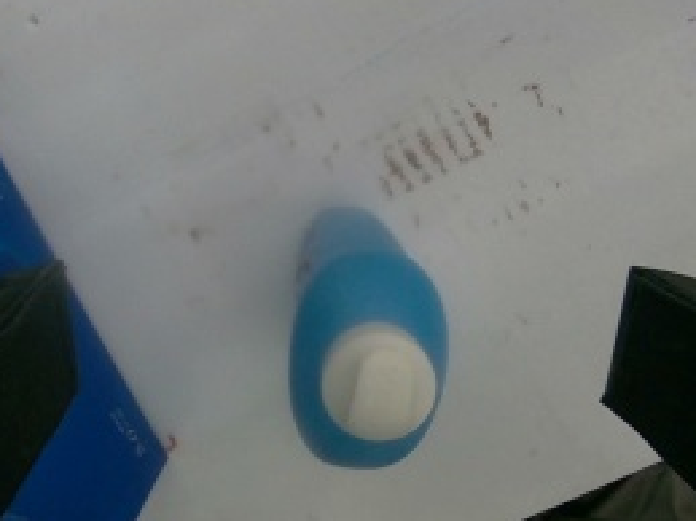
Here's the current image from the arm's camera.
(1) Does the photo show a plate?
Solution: no
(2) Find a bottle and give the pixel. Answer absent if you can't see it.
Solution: (x=366, y=331)
